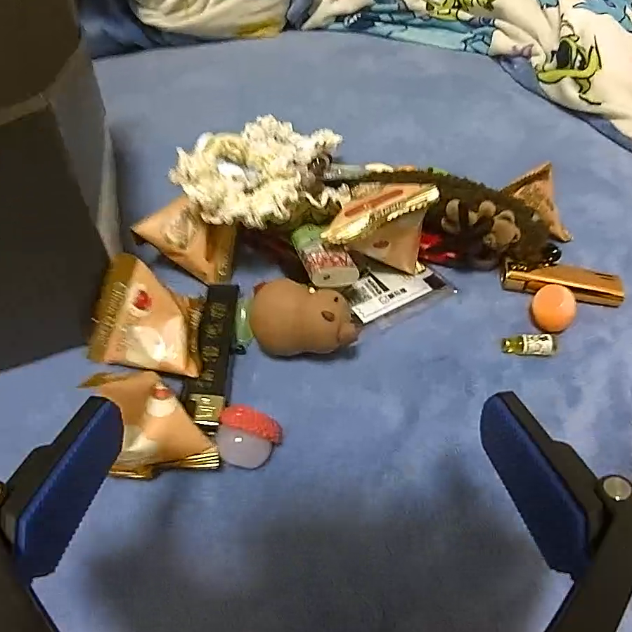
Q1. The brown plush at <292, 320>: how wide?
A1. 2.8 cm

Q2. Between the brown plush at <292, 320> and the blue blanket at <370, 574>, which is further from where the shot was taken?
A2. the brown plush

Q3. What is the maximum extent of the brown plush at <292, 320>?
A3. 4.3 cm

